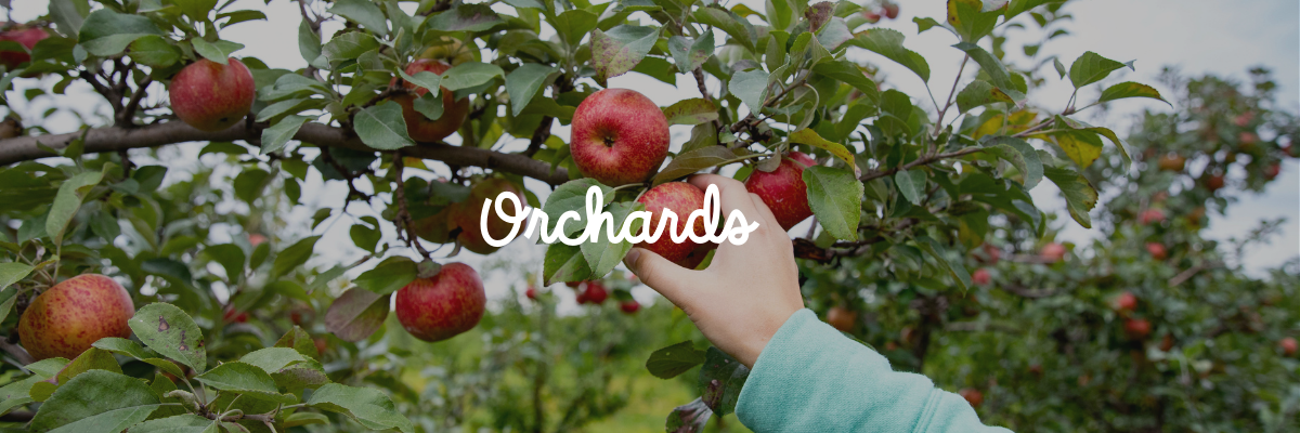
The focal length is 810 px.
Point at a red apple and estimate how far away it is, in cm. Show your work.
Location: (76, 316)
Opposite edges: (20, 337), (130, 296)
Size in pixels = sqrt((130 - 20)^2 + (337 - 296)^2) = 117 px
True size ≈ 8.4 cm
Depth = focal length * true size / size in pixels = 810 * 8.4 / 117 = 58.2 cm
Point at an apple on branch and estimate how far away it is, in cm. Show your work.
Location: (619, 136)
Opposite edges: (573, 120), (667, 155)
Size in pixels = sqrt((667 - 573)^2 + (155 - 120)^2) = 100 px
True size ≈ 6.7 cm
Depth = focal length * true size / size in pixels = 810 * 6.7 / 100 = 54.3 cm
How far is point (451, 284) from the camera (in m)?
0.68
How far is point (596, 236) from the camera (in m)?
0.48
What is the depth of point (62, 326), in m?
0.56
